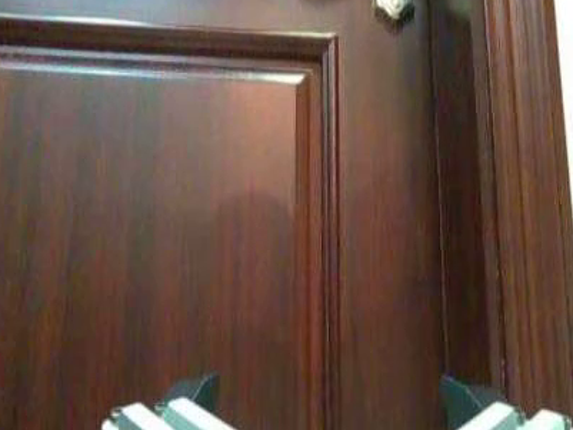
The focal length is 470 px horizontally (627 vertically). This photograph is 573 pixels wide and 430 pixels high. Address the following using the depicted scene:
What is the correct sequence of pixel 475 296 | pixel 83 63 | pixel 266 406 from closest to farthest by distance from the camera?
pixel 475 296
pixel 266 406
pixel 83 63

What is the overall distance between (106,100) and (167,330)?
0.624ft

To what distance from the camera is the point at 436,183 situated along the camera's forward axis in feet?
1.631

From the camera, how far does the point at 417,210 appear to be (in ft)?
1.614

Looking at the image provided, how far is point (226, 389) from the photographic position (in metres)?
0.455

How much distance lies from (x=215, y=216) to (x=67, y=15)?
22.4 cm

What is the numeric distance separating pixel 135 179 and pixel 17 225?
11.6cm

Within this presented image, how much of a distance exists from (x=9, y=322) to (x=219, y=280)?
7.90 inches

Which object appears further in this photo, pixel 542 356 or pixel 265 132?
pixel 265 132

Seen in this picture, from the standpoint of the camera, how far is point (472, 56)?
429mm

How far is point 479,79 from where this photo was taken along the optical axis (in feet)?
1.375

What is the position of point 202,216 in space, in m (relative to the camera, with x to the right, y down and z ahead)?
(-0.086, 0.001, 0.479)

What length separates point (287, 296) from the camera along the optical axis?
0.472 meters

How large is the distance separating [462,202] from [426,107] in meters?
0.108

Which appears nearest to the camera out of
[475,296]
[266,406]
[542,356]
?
[542,356]

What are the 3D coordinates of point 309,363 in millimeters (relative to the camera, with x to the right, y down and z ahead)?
(23, 112, 462)

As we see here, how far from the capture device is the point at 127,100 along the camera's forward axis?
1.616ft

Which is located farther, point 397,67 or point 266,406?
point 397,67

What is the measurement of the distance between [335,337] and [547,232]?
0.687 feet

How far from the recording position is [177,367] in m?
0.456

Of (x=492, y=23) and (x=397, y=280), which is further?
(x=397, y=280)

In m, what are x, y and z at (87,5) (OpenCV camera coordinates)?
(-0.210, -0.167, 0.504)

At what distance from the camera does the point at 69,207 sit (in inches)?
18.58
